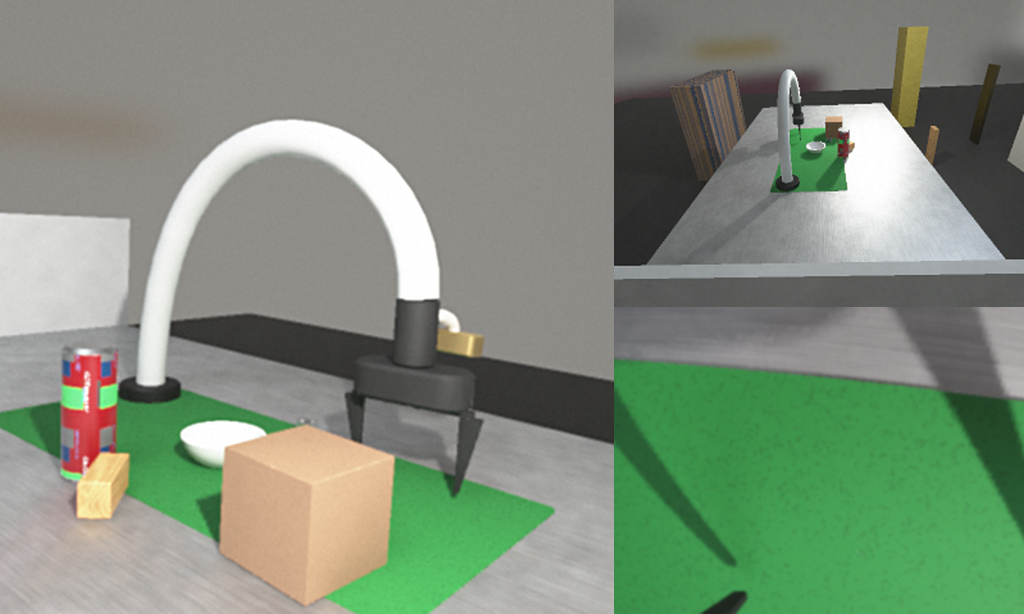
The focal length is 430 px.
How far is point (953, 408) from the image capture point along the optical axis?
0.124 metres

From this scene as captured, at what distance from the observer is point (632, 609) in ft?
0.575

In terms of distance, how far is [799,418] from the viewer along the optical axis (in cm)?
13.7

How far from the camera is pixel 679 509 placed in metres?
0.156
